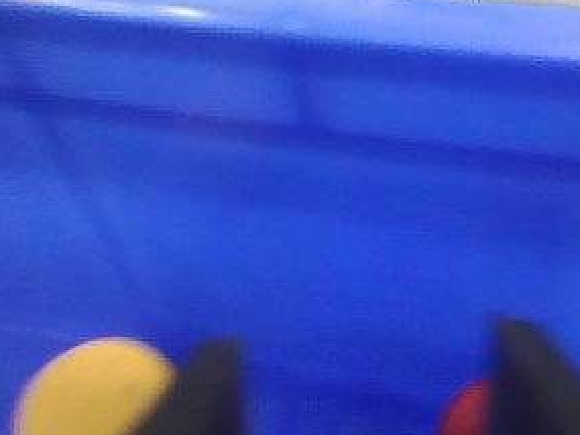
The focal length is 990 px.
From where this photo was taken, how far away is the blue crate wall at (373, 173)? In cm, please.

21.5

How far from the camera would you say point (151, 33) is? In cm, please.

19.8

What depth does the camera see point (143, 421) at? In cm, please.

9.5

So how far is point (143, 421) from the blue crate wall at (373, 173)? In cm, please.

12.7

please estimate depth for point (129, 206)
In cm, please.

25.6

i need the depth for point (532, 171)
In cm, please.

19.9

